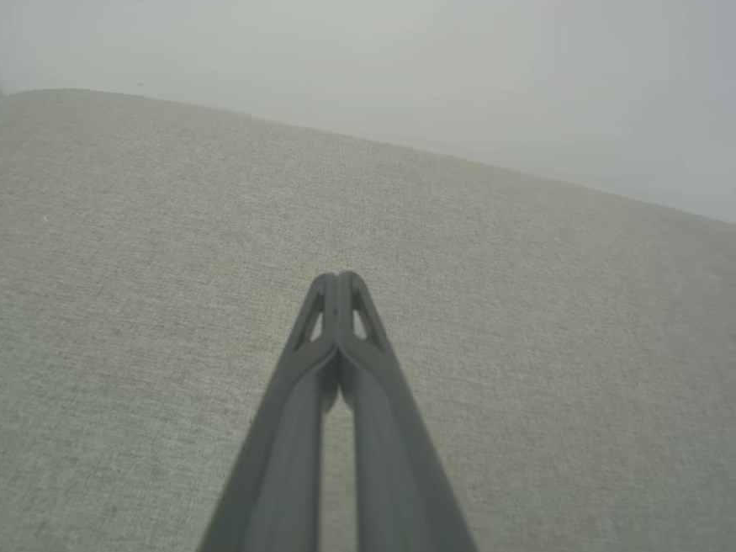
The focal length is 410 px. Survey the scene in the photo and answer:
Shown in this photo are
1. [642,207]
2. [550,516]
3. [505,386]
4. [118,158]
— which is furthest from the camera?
[642,207]

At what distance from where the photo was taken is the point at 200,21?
1.902 feet

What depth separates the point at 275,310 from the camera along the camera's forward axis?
23.0 cm

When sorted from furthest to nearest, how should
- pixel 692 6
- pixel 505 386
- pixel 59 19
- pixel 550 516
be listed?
pixel 59 19 → pixel 692 6 → pixel 505 386 → pixel 550 516

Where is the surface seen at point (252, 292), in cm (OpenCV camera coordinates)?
(-6.6, 0.9, 23.6)

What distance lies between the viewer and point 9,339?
18.7 cm

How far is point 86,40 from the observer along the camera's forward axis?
2.001 ft

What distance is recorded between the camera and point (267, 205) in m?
0.302

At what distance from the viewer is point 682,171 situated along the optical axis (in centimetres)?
66.7

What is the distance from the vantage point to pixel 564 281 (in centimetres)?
30.2

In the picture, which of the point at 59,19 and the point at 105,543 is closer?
the point at 105,543

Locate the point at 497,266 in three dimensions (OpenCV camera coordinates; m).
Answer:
(0.094, -0.008, 0.300)

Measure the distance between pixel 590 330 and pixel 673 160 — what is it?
0.571m

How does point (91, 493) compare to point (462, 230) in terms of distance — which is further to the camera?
point (462, 230)

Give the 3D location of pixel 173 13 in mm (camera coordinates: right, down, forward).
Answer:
(-289, -392, 575)

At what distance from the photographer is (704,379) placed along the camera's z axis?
257 mm

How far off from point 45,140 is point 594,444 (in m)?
0.446

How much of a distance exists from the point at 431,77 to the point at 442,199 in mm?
335

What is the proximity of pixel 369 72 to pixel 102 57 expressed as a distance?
0.436 metres

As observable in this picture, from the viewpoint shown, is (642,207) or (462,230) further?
(642,207)

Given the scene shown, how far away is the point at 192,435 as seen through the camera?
0.176m

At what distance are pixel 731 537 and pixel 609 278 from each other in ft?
0.576

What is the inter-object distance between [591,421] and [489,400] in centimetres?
5.7
